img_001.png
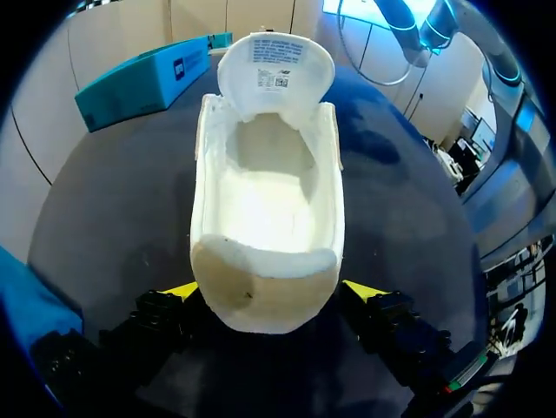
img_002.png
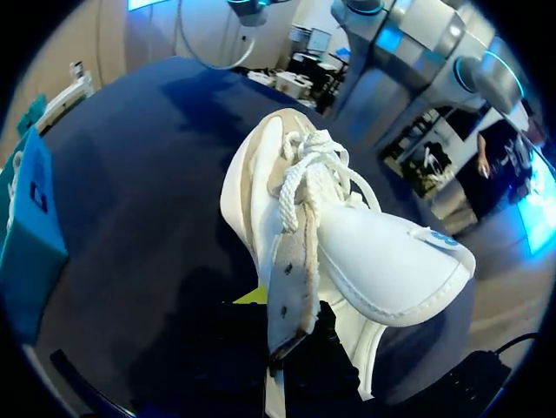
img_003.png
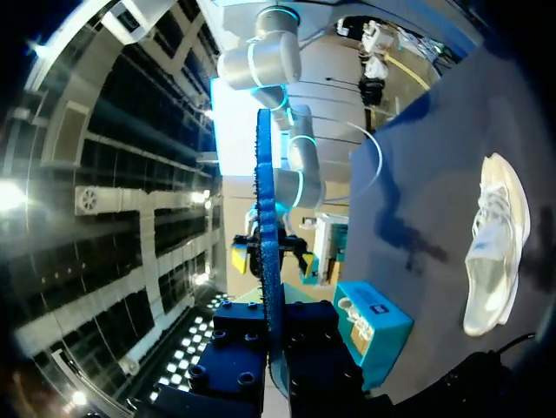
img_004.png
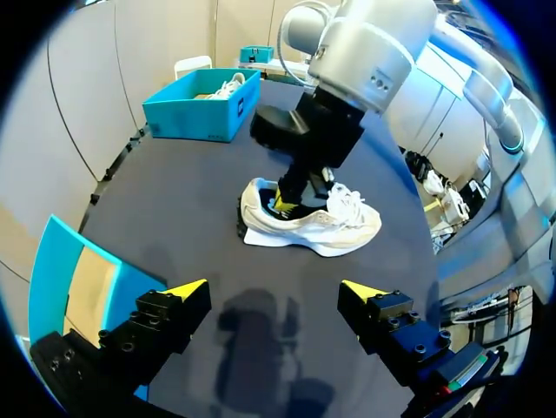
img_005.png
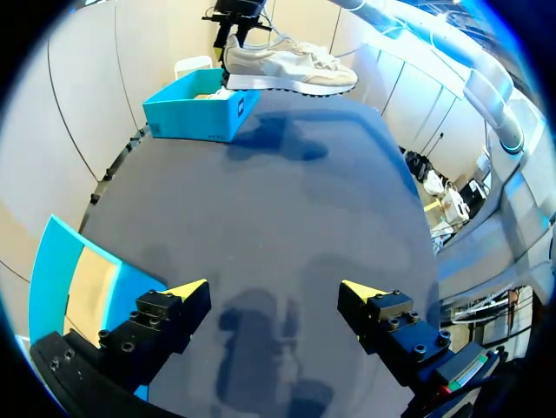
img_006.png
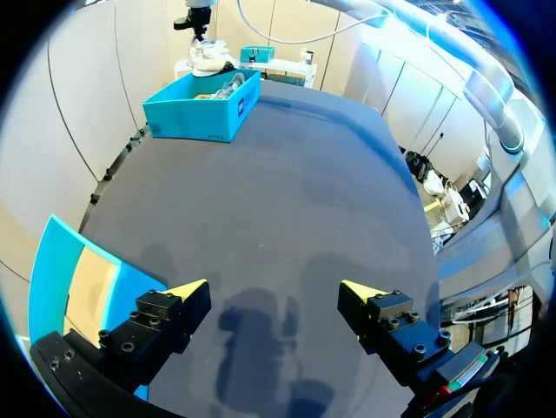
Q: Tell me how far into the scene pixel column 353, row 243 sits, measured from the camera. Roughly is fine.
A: 37 centimetres
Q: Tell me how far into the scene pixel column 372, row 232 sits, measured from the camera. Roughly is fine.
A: 39 centimetres
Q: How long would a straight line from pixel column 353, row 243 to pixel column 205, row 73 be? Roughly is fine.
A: 57 centimetres
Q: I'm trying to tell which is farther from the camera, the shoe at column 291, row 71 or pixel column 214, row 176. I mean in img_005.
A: Pixel column 214, row 176
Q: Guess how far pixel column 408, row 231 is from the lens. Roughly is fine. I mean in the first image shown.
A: 19 centimetres
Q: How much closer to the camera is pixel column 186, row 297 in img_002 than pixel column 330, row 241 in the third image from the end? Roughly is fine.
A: 13 centimetres
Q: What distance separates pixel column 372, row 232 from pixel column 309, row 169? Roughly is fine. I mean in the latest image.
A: 23 centimetres
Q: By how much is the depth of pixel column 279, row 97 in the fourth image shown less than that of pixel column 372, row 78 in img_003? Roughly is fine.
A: 82 centimetres
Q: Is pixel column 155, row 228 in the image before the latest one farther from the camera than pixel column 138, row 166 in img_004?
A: No
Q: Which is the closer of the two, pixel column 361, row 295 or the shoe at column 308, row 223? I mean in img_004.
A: Pixel column 361, row 295
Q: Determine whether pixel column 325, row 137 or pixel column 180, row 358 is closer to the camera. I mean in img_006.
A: Pixel column 180, row 358
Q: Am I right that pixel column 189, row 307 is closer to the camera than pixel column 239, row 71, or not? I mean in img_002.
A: Yes
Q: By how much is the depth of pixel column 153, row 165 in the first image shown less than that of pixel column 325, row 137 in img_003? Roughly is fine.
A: 184 centimetres
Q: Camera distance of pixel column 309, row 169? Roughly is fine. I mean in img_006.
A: 47 centimetres
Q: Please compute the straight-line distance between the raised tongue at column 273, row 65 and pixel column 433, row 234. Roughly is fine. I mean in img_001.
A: 28 centimetres
